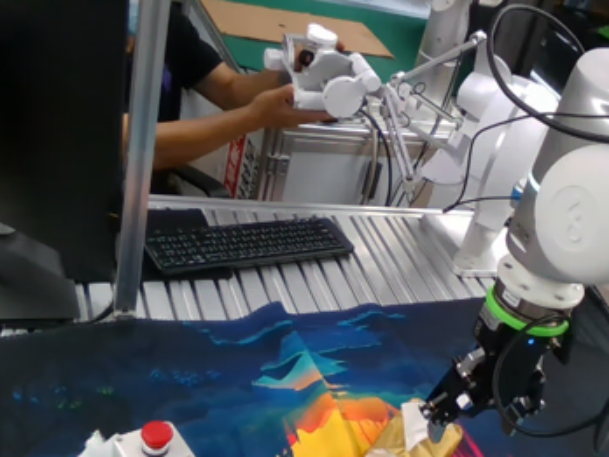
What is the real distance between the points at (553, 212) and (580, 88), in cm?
15.7
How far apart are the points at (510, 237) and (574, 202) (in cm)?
21.3
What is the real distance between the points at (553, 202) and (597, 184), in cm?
4.0
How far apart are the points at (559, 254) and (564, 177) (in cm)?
5.5
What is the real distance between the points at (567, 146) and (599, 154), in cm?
14.7
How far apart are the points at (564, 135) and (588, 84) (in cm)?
4.8
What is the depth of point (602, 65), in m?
0.644
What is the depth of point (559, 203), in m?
0.563
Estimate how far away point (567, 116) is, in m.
0.680
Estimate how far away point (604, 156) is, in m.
0.538
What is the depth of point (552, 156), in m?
0.701
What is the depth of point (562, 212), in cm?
56.2
